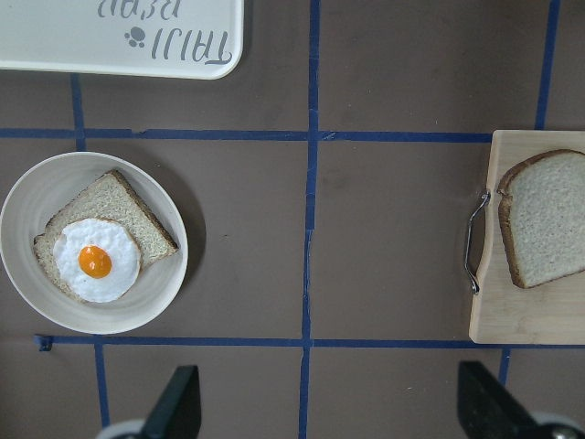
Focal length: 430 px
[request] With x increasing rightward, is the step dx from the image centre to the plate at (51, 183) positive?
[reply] No
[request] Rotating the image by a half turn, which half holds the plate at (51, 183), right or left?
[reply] Right
